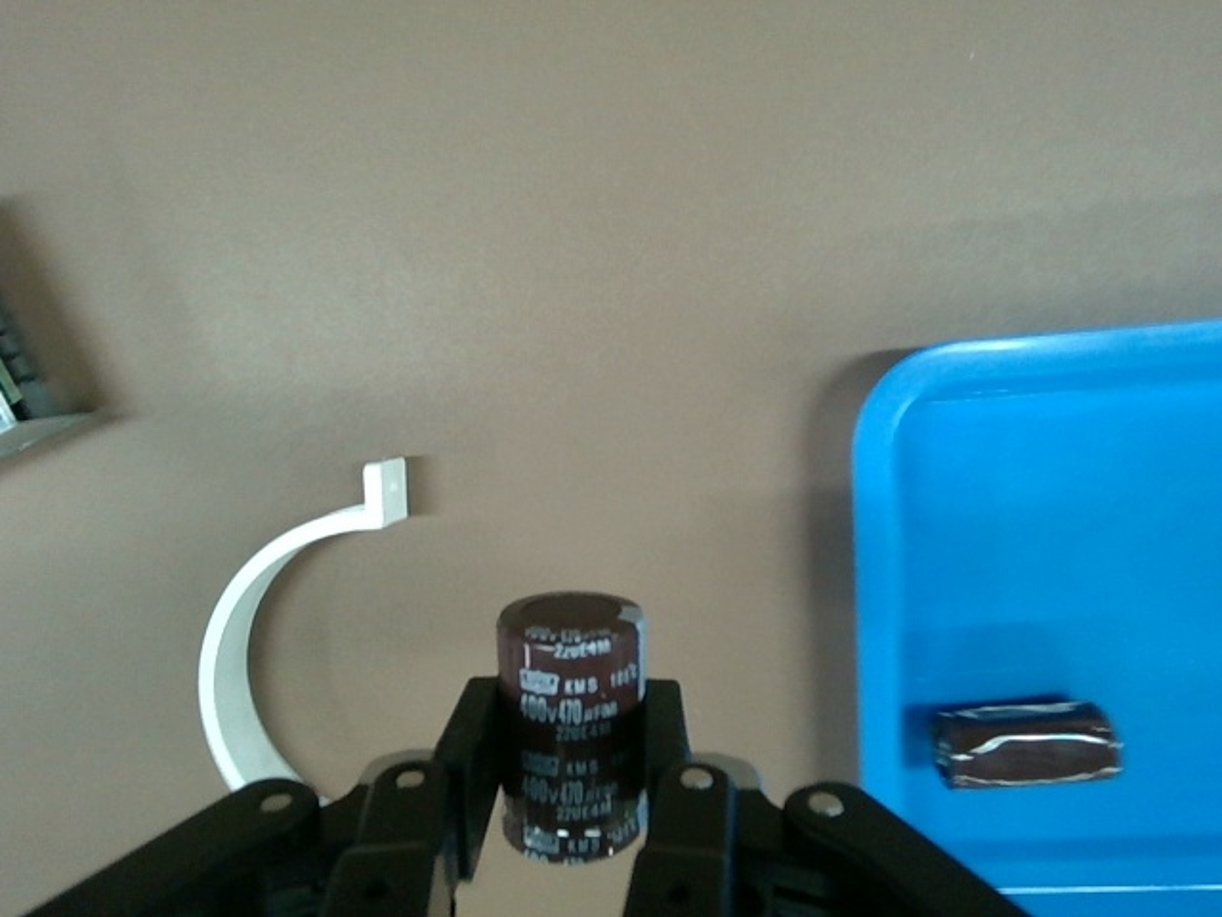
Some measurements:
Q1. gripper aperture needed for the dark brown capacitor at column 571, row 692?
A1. It's about 2.6 centimeters across.

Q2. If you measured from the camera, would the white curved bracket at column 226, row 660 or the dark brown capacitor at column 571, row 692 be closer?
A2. The dark brown capacitor, by the look of it.

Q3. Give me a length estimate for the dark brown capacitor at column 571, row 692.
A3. Probably 5.0 centimeters.

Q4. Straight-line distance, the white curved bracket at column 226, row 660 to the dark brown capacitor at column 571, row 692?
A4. Just about 23.6 centimeters.

